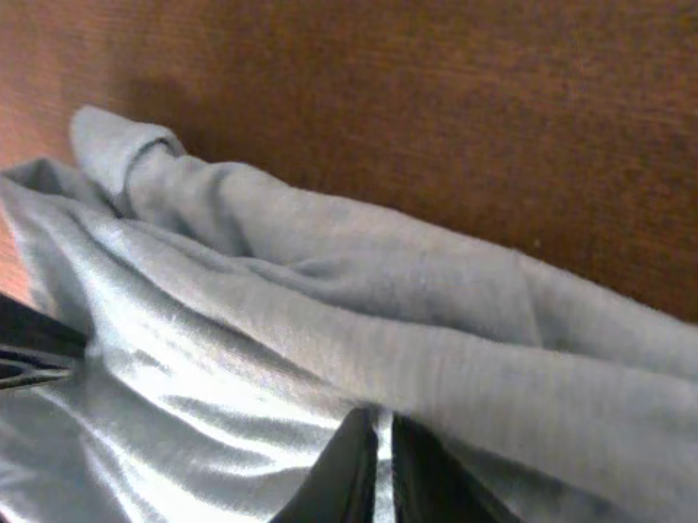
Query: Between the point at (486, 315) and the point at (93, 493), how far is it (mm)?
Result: 148
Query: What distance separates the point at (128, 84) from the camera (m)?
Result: 0.156
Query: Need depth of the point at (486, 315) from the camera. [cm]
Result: 8.5
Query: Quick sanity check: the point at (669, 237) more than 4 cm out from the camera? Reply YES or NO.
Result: YES
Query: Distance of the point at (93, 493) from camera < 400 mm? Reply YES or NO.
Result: YES
